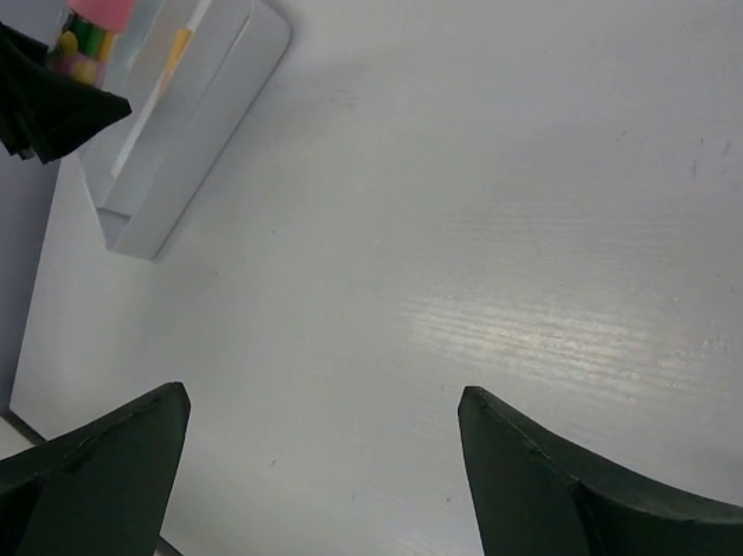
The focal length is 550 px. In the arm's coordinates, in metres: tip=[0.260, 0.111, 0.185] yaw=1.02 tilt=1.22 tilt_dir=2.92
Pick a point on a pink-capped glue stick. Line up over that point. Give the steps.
Pink-capped glue stick: at (93, 21)
Spot straight below the gripper: (554, 423)
Gap right in the picture ≈ -0.269 m
Gap up in the picture ≈ 0.304 m
Picture right, in the arm's axes = (cos(yaw), sin(yaw)) = (cos(1.02), sin(1.02)) = (0.523, 0.852)
Picture up, in the arm's axes = (-sin(yaw), cos(yaw)) = (-0.852, 0.523)
Move = gap right · picture right + gap up · picture up = -0.269 · (0.523, 0.852) + 0.304 · (-0.852, 0.523) = (-0.400, -0.070) m
Goal = tip + move = (0.260, 0.111) + (-0.400, -0.070) = (-0.140, 0.041) m
Distance to move = √((-0.400)² + (-0.070)²) = 0.406 m
Lined up before the move (within 0.02 m)? 0.406 ≥ 0.02, so no
